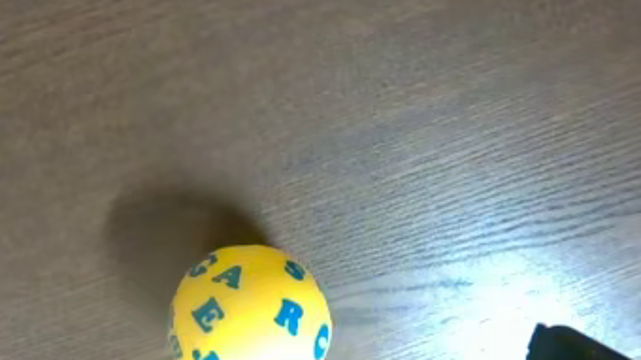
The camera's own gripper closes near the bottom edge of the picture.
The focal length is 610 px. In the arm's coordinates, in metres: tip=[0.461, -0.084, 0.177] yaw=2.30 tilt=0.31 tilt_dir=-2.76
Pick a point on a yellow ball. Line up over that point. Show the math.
Yellow ball: pixel (249, 321)
Going straight down, the gripper lands at: (204, 152)
Gap right in the image ≈ 0.015 m
Gap up in the image ≈ -0.054 m
Image right, in the arm's axes = (cos(yaw), sin(yaw)) = (cos(2.30), sin(2.30)) = (-0.666, 0.746)
Image up, in the arm's axes = (-sin(yaw), cos(yaw)) = (-0.746, -0.666)
Move = gap right × image right + gap up × image up = 0.015 × (-0.666, 0.746) + (-0.054) × (-0.746, -0.666) = (0.030, 0.047) m
Goal = tip + move = (0.461, -0.084) + (0.030, 0.047) = (0.491, -0.037) m
Distance to move = √(0.030² + 0.047²) = 0.056 m
Lined up before the move (within 0.02 m)? 0.056 ≥ 0.02, so no
